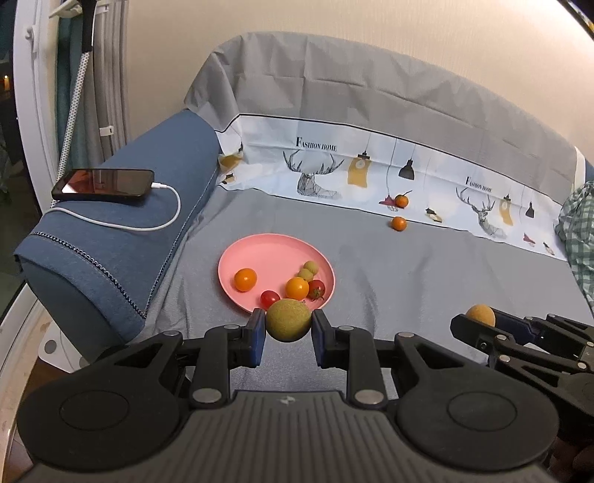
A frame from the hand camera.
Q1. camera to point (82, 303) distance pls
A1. Around 24.2 centimeters

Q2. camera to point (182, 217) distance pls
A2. Around 48.7 centimeters

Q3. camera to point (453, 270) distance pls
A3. Around 56.8 centimeters

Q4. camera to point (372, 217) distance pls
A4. Around 68.6 centimeters

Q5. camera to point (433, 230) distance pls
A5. Around 68.8 centimeters

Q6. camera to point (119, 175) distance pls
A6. Around 34.9 centimeters

